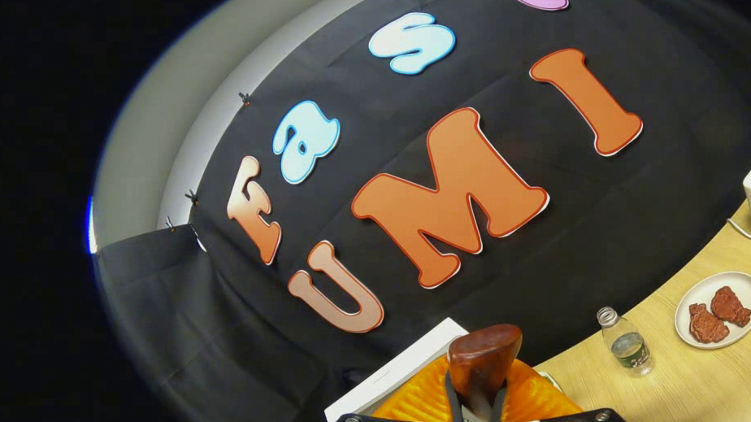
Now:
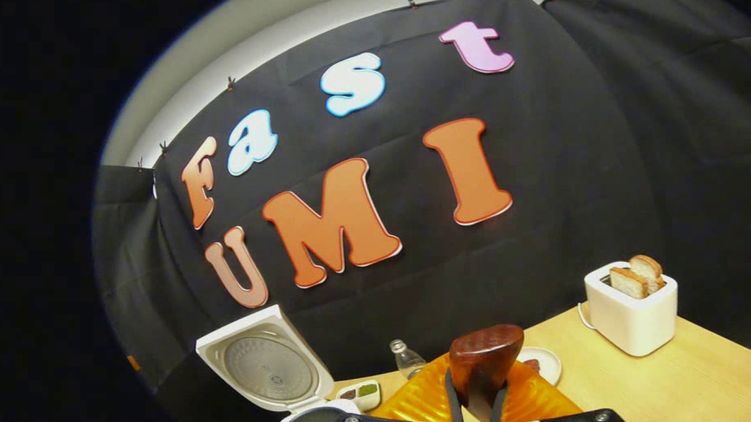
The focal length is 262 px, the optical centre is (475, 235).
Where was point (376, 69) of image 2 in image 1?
[433, 23]
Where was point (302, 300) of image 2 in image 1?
[435, 301]
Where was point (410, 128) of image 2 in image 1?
[508, 67]
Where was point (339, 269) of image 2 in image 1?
[476, 249]
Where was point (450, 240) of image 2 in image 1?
[596, 177]
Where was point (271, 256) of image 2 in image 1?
[379, 261]
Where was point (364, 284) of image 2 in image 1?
[511, 258]
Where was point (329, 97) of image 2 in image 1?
[390, 59]
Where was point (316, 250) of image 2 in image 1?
[440, 234]
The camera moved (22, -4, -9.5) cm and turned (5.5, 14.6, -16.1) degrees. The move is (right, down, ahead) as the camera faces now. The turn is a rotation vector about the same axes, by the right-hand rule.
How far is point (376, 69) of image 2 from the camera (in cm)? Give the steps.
In image 1: (433, 23)
Lens distortion: too large to triangulate
Depth by eye ≈ 55.8 cm
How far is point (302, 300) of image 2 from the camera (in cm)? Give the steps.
In image 1: (435, 301)
Lens distortion: too large to triangulate
Depth by eye ≈ 63.4 cm
